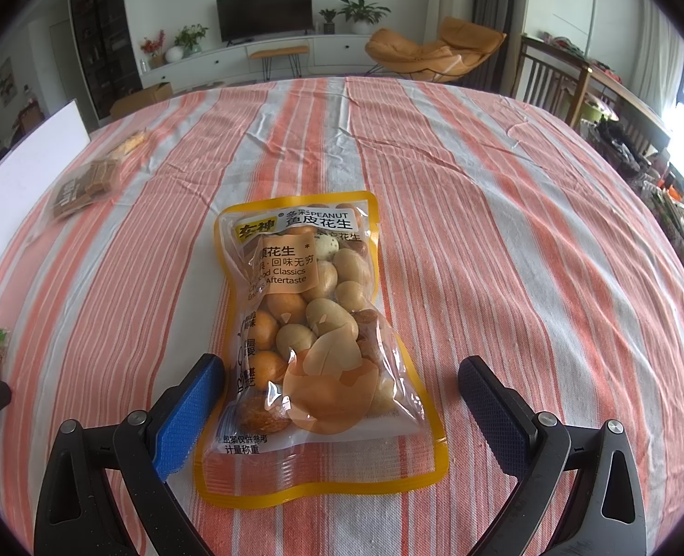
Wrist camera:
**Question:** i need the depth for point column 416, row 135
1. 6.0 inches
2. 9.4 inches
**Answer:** 2

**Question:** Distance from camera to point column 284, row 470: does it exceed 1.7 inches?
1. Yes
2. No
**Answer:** 1

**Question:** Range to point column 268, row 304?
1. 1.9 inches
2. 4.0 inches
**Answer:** 2

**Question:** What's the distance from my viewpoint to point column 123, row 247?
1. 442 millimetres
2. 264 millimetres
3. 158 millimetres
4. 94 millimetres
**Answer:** 3

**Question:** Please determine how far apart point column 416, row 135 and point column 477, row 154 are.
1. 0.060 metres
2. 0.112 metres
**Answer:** 1

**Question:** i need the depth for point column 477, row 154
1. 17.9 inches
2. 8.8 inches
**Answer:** 2

